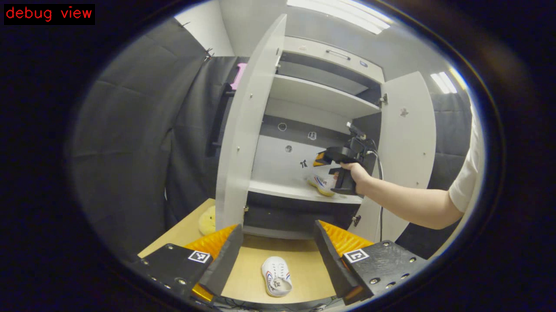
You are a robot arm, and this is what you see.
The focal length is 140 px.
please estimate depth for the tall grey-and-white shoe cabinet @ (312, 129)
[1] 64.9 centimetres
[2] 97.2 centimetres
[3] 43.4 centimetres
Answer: [1] 64.9 centimetres
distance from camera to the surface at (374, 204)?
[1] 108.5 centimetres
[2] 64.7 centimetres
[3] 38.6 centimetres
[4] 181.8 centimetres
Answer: [3] 38.6 centimetres
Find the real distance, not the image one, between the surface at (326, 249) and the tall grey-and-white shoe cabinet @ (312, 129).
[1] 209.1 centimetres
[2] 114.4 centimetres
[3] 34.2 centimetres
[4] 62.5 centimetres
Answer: [4] 62.5 centimetres
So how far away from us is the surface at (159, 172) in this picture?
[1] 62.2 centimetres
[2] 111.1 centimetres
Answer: [1] 62.2 centimetres
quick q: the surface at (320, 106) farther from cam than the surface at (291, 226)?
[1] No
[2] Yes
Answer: [2] Yes
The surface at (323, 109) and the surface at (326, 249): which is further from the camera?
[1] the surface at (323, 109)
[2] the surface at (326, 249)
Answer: [1] the surface at (323, 109)
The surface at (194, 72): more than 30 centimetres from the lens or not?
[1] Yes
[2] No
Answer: [1] Yes
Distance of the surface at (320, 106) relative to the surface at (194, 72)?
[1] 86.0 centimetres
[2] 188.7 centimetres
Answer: [1] 86.0 centimetres
